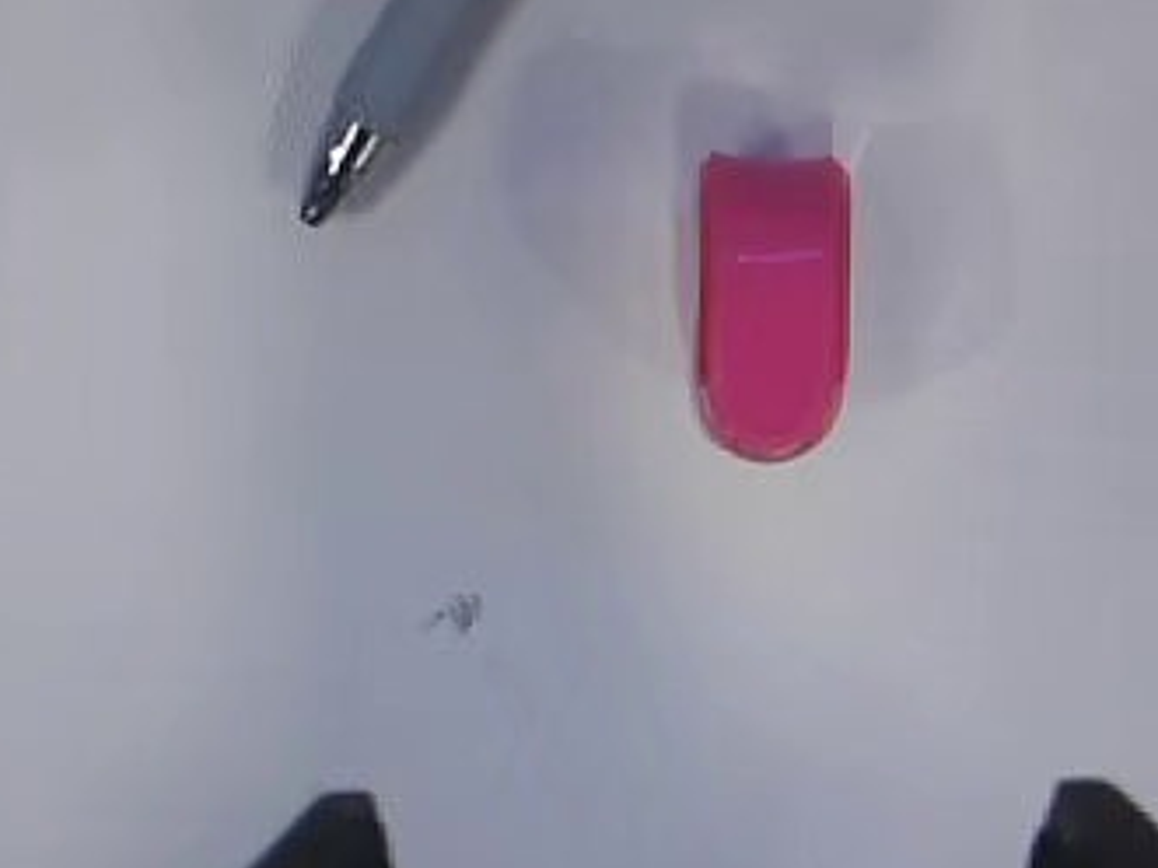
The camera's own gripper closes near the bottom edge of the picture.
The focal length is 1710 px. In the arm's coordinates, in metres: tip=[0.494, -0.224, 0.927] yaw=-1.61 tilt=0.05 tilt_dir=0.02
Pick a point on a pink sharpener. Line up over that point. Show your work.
Pink sharpener: pixel (774, 218)
Spot straight below the gripper: (687, 384)
Gap right in the image ≈ 0.011 m
Gap up in the image ≈ 0.019 m
Image right, in the arm's axes = (cos(yaw), sin(yaw)) = (cos(-1.61), sin(-1.61)) = (-0.039, -0.999)
Image up, in the arm's axes = (-sin(yaw), cos(yaw)) = (0.999, -0.039)
Move = gap right × image right + gap up × image up = 0.011 × (-0.039, -0.999) + 0.019 × (0.999, -0.039) = (0.019, -0.012) m
Goal = tip + move = (0.494, -0.224) + (0.019, -0.012) = (0.513, -0.236) m
Length of the move = √(0.019² + (-0.012)²) = 0.022 m
Already lined up (within 0.02 m)? 0.022 ≥ 0.02, so no
